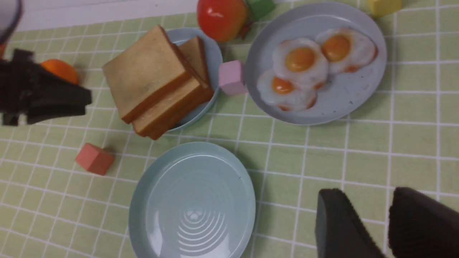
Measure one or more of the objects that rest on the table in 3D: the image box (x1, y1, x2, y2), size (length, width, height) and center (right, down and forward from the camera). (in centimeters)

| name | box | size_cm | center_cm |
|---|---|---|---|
| gray plate | [245, 3, 387, 125] | [18.4, 18.2, 1.8] | [11.3, -9.2, 45.3] |
| pink cube | [219, 60, 247, 95] | [3.6, 3.5, 3.8] | [0.9, -7.3, 48.1] |
| pink cube | [75, 143, 115, 176] | [3.9, 3.9, 3.7] | [-21.5, 4.9, 53.4] |

